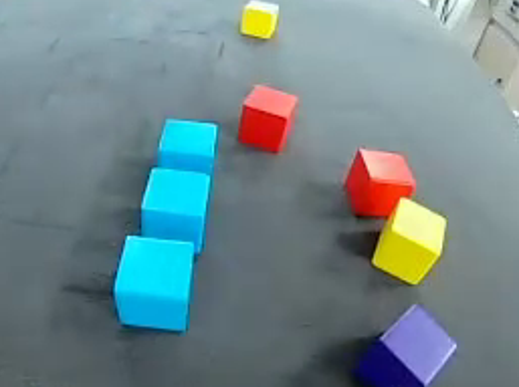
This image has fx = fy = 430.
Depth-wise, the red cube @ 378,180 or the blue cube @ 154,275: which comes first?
the blue cube
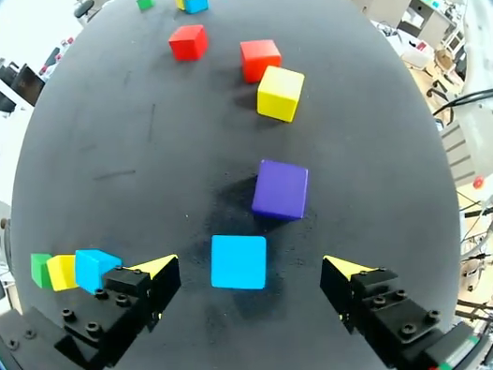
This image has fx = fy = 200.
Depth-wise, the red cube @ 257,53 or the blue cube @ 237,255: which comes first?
the blue cube
